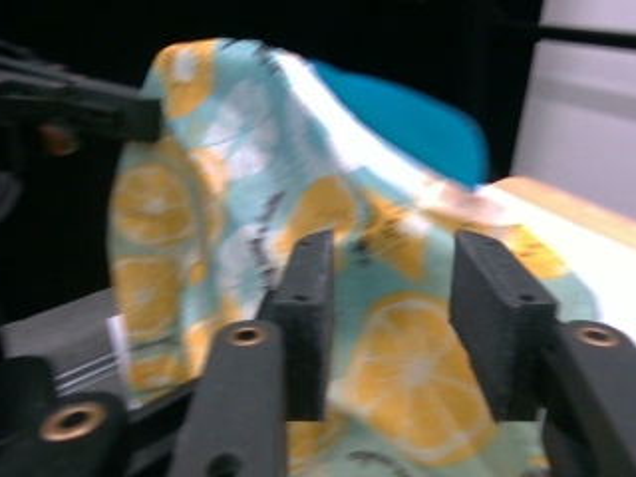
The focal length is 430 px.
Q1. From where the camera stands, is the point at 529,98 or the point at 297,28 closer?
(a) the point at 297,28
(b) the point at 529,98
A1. (a) the point at 297,28

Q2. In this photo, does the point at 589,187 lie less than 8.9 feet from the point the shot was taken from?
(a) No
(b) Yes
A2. (b) Yes

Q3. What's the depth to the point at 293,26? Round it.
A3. 4 feet

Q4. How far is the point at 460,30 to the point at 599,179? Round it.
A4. 2 feet

